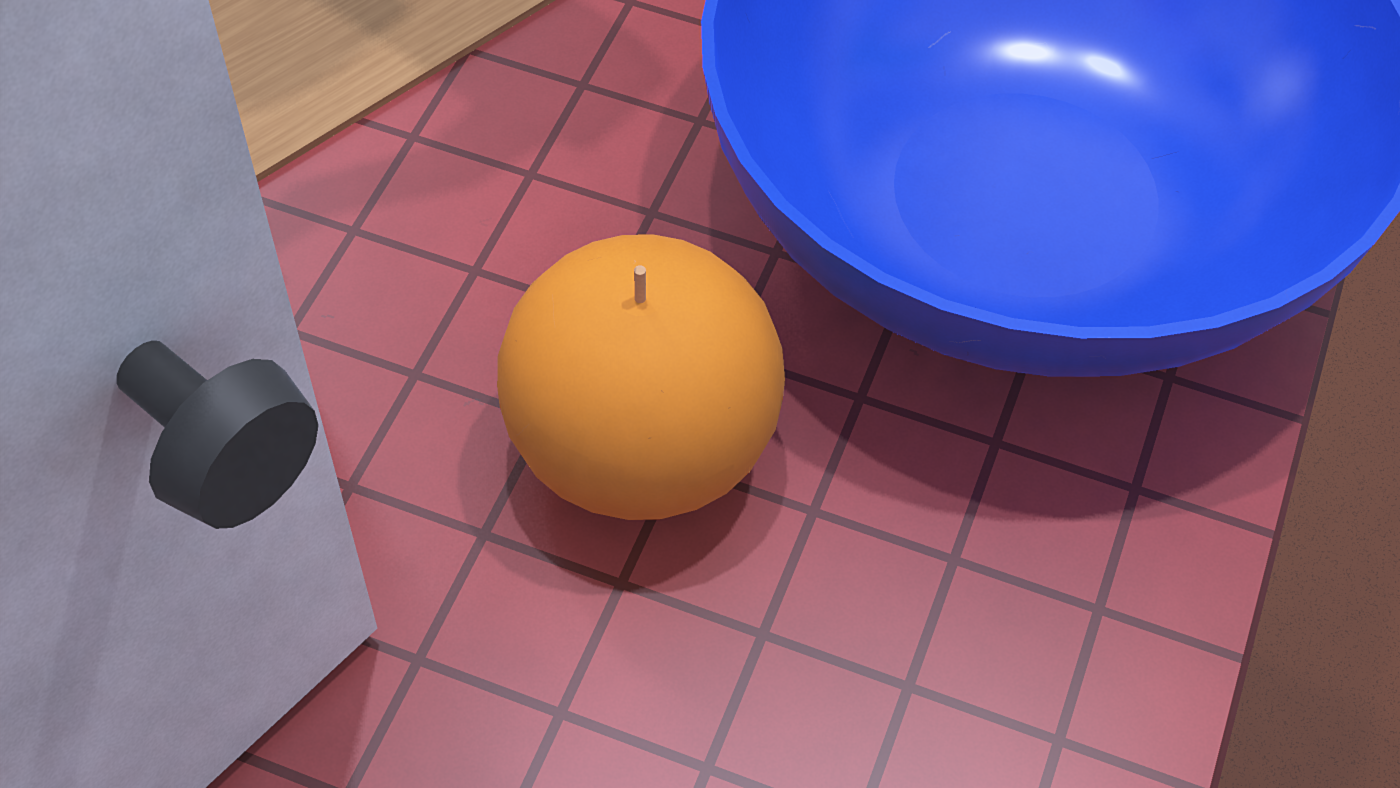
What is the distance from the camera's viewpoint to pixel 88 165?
265 mm

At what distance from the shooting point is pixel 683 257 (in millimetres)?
422

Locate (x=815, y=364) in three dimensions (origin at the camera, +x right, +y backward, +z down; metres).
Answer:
(0.029, -0.477, -0.007)

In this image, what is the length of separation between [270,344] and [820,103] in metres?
0.22

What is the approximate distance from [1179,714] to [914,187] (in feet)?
0.52

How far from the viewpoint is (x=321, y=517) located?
1.237 feet

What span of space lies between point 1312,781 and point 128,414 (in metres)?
1.28

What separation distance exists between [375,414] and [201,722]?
0.337 ft

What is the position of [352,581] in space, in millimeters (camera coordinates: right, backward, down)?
(-74, -404, 40)

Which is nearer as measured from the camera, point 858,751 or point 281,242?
point 858,751

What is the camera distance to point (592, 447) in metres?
0.41

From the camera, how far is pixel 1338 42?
488 millimetres

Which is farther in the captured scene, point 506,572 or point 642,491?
point 506,572

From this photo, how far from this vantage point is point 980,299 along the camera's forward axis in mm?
483

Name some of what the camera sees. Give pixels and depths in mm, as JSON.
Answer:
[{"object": "bowl", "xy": [1065, 164], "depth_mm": 510}]

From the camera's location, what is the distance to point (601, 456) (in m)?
0.41

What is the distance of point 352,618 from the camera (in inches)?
16.30

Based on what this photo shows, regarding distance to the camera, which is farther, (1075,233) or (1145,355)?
(1075,233)
